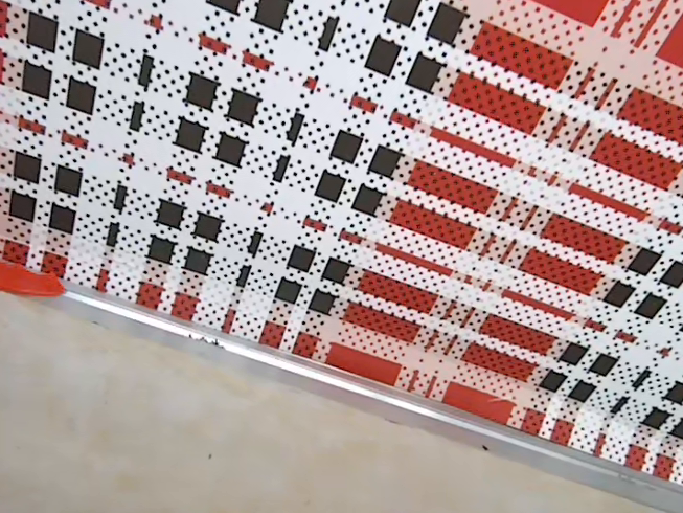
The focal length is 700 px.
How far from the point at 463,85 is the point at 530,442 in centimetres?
33.3

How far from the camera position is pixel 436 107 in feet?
1.676

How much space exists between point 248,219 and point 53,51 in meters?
0.177

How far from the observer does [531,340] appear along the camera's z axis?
623mm

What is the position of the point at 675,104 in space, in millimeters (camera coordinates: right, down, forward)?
(232, -97, 504)

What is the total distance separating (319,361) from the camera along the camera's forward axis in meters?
0.638

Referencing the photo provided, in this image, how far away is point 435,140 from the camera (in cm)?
52.6

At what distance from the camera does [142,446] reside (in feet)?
1.510

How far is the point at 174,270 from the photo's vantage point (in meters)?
0.590

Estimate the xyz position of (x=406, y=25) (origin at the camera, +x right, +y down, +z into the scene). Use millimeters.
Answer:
(43, -142, 481)

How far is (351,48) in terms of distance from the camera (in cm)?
48.9

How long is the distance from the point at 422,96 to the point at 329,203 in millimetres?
105

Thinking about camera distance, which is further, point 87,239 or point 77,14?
point 87,239

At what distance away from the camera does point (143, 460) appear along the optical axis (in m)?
0.451

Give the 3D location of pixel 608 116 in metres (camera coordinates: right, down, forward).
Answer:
(0.188, -0.091, 0.511)

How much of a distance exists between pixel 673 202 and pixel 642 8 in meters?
0.145

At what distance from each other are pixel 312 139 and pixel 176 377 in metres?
0.192

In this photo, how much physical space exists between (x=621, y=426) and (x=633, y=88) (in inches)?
12.47

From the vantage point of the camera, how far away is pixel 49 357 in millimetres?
487
